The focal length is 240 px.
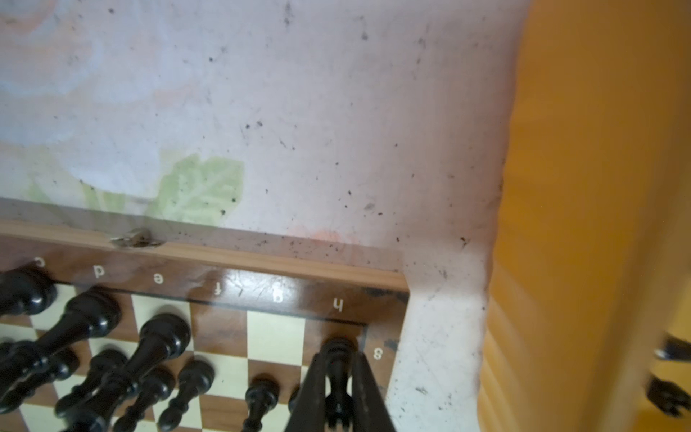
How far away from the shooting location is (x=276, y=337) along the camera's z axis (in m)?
0.108

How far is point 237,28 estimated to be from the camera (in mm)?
85

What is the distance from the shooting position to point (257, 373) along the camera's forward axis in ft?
0.380

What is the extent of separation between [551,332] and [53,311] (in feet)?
0.629

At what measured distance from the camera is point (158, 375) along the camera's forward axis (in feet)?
0.378

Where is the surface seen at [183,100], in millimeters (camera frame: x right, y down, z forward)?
(-60, -46, 94)

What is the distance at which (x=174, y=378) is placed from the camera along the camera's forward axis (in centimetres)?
11.8

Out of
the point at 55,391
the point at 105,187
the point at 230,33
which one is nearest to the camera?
the point at 230,33

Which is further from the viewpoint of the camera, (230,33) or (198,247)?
(198,247)

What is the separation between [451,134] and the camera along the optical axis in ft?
0.304

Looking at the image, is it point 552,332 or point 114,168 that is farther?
point 114,168

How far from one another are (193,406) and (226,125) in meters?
0.132

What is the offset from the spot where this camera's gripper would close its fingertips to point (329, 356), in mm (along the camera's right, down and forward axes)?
(-3, -2, 4)

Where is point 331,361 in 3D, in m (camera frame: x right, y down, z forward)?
(-0.003, 0.048, 0.094)

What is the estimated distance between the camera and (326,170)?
99mm

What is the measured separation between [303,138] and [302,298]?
61 millimetres

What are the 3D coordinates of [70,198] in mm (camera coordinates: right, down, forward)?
(-121, -13, 108)

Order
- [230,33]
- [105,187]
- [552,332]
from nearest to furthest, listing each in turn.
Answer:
[552,332] < [230,33] < [105,187]

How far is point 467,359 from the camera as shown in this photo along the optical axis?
0.415ft

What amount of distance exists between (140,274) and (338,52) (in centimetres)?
11.5

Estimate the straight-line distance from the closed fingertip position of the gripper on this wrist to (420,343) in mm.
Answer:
53

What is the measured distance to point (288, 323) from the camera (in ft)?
0.347

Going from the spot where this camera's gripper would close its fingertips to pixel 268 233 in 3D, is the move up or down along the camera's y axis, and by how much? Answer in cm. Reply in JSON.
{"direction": "up", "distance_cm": 4.8}

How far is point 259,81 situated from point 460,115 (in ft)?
0.250

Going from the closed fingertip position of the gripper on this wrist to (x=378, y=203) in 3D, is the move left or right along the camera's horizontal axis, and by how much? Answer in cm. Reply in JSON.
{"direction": "right", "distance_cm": 1.8}

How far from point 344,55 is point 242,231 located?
78 millimetres

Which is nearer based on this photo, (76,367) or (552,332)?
(552,332)
